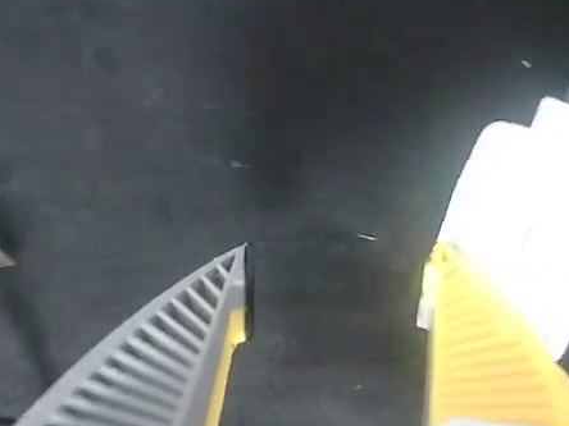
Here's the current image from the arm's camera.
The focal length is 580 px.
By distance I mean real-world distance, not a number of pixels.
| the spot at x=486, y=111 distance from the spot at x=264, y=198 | 2 inches |
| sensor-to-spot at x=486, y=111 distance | 5 inches |
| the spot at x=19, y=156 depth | 5 inches |
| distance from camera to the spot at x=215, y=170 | 5 inches |
